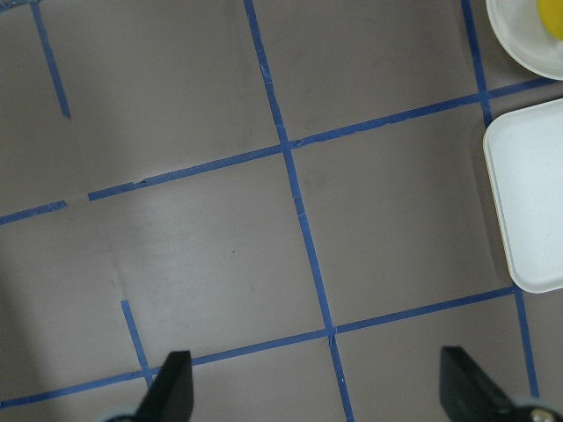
Checking: how far is the surface at x=339, y=259 from my camera right now? Use centimeters.
Answer: 50.9 centimeters.
Range to the surface at x=521, y=85? Use centimeters.
Answer: 47.3 centimeters.
Distance of the surface at x=325, y=103 from the lens? Use centimeters.
Answer: 48.2 centimeters.
Guess how far the surface at x=328, y=300 is from the lens. Use centimeters.
Answer: 51.6 centimeters.
Tell me the distance from the viewpoint to the surface at x=464, y=40. Use centimeters.
Answer: 46.8 centimeters.
